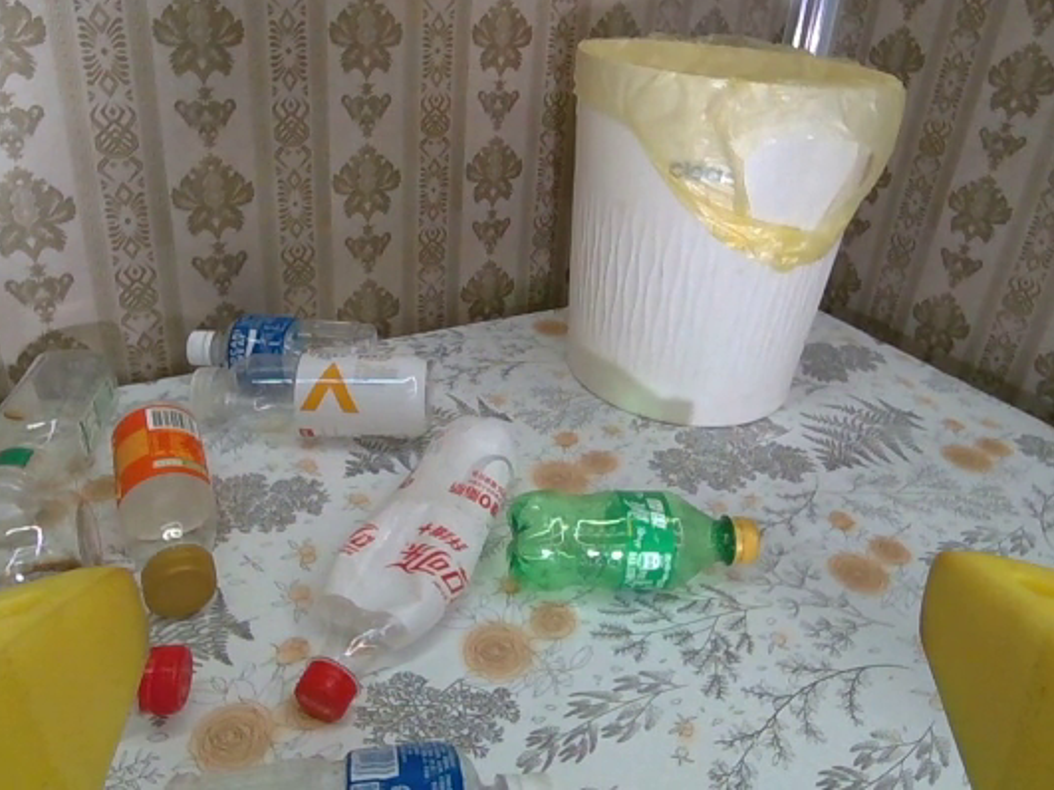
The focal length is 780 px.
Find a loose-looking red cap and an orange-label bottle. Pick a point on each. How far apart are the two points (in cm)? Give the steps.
Loose-looking red cap: pixel (165, 679), depth ~ 37.4 cm
Orange-label bottle: pixel (161, 465), depth ~ 48.6 cm
Gap in the image plane ~ 9.8 cm
Depth gap = 48.6 - 37.4 = 11.2 cm
Total distance = sqrt(gap in the image plane**2 + depth gap**2) = sqrt(9.8**2 + 11.2**2) = 14.9 cm
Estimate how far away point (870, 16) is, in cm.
89.0
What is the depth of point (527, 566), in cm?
47.2
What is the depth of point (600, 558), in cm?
47.0
